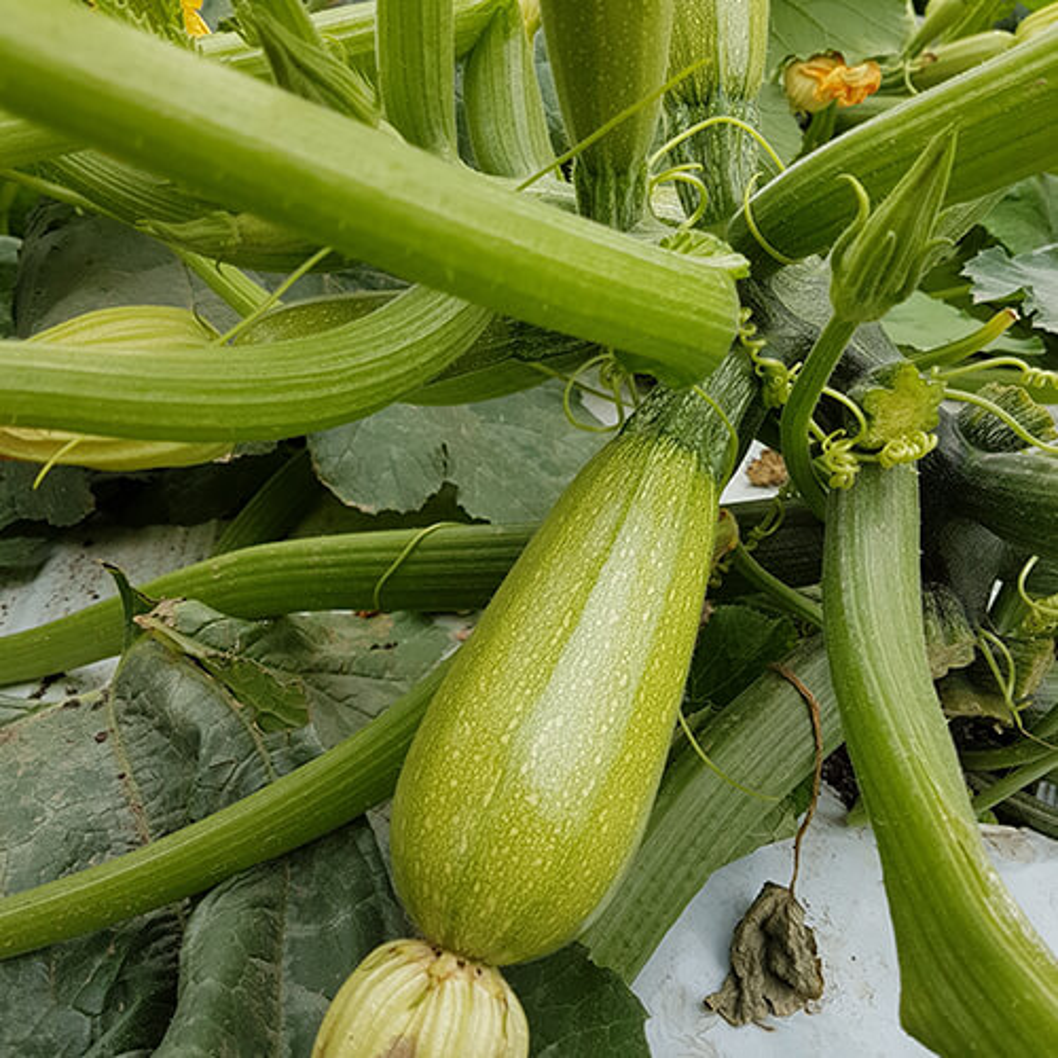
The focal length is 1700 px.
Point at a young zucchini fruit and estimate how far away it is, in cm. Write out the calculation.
Position in the image: (568, 701)
Edge pixels: (415, 1044), (726, 371)
Span in the image = √((726 - 415)² + (1044 - 371)²) = 741 px
Physical span ≈ 19.4 cm
Distance from the camera = focal length · physical span / span in the image = 1700 · 19.4 / 741 = 44.5 cm
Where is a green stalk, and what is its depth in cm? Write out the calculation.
Position in the image: (716, 805)
Edge pixels: (602, 961), (826, 657)
Span in the image = √((826 - 602)² + (961 - 657)²) = 378 px
Physical span ≈ 11.8 cm
Distance from the camera = focal length · physical span / span in the image = 1700 · 11.8 / 378 = 53.1 cm
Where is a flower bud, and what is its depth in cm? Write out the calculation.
Position in the image: (891, 240)
Edge pixels: (845, 318), (953, 134)
Span in the image = √((953 - 845)² + (318 - 134)²) = 213 px
Physical span ≈ 5.1 cm
Distance from the camera = focal length · physical span / span in the image = 1700 · 5.1 / 213 = 40.7 cm
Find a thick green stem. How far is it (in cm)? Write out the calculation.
Position in the image: (807, 409)
Edge pixels: (803, 498), (832, 316)
Span in the image = √((832 - 803)² + (498 - 316)²) = 184 px
Physical span ≈ 5.2 cm
Distance from the camera = focal length · physical span / span in the image = 1700 · 5.2 / 184 = 48.0 cm
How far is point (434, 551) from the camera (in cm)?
56.7
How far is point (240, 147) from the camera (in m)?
0.335
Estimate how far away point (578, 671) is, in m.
0.445
